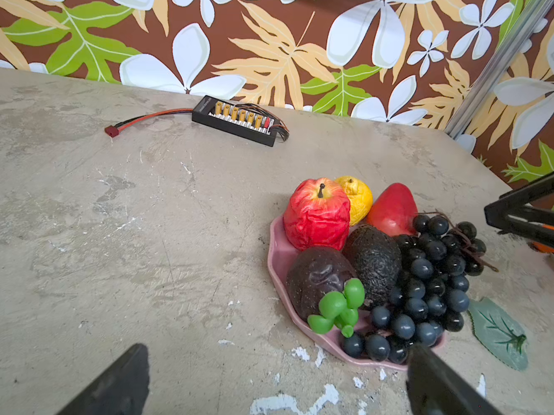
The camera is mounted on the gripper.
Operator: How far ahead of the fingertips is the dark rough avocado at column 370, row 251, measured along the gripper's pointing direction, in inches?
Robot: ~6.0 in.
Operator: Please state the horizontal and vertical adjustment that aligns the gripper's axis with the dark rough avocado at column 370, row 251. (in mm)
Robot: Right 86 mm, then down 69 mm.
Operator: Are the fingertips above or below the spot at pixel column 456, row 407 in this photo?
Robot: Above.
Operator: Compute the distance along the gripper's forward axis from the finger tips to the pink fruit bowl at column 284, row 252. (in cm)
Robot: ~17.9 cm.
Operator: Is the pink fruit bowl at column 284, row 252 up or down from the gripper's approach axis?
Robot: Down.
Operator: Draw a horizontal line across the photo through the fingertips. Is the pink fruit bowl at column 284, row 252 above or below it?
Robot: Above.
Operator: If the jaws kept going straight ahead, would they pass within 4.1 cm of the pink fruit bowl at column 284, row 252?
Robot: Nope.
